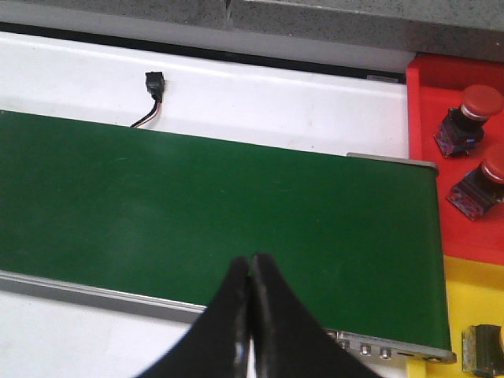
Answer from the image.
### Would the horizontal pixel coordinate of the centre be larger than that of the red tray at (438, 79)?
no

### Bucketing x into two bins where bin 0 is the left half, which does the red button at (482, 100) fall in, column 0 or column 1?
column 1

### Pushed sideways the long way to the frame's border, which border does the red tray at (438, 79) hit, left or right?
left

